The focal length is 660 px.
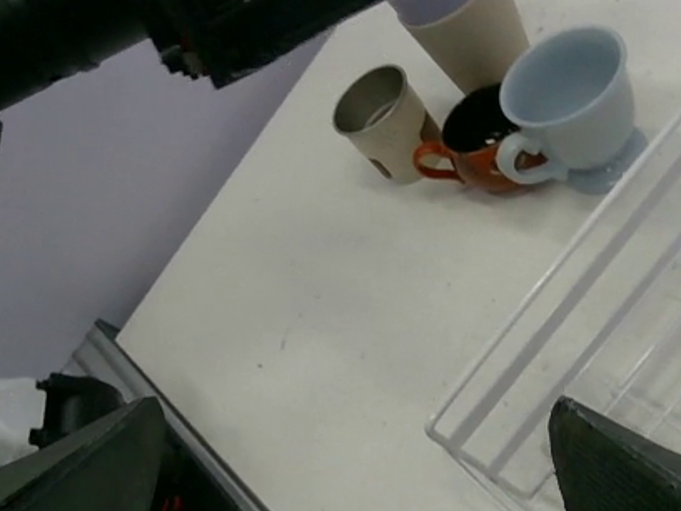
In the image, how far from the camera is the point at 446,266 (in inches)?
21.43

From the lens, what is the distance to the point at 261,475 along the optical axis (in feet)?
1.788

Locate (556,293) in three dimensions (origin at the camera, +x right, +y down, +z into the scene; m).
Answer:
(0.157, 0.027, 0.471)

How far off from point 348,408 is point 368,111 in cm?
26.9

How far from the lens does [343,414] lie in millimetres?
528

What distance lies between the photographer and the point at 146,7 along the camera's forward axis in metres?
0.281

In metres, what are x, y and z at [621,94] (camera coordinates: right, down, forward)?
(0.180, -0.103, 0.424)

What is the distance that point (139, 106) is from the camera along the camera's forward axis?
783 mm

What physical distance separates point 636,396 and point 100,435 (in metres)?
0.369

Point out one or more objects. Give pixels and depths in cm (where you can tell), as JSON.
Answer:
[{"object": "beige tumbler", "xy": [378, 124], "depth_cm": 56.2}, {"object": "light blue-grey cup", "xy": [570, 96], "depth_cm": 48.3}, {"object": "orange-red mug", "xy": [476, 139]}]

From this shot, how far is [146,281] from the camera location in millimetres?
849

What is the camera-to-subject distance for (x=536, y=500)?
400 millimetres

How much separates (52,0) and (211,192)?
1.951 feet

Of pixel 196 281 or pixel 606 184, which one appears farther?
pixel 196 281

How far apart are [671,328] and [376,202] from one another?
30.5 cm

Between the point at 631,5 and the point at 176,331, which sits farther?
the point at 176,331

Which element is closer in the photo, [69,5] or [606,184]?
[69,5]

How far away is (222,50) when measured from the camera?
0.962ft
